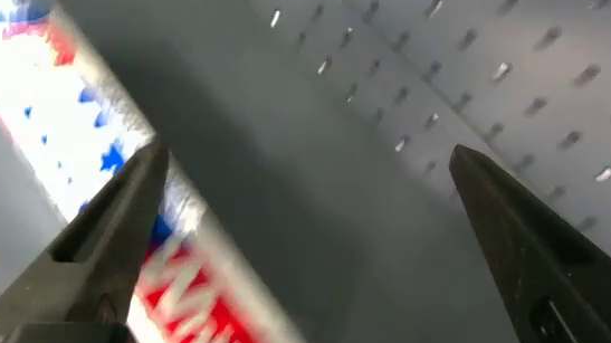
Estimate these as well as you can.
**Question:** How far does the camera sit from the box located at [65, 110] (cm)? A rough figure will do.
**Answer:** 13

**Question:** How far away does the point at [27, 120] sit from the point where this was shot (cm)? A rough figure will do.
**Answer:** 13

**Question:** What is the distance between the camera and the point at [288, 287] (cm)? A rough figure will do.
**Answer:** 19

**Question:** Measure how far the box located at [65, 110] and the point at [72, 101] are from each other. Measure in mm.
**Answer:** 4

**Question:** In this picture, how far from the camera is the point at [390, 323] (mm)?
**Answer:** 199

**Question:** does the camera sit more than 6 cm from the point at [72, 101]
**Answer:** yes

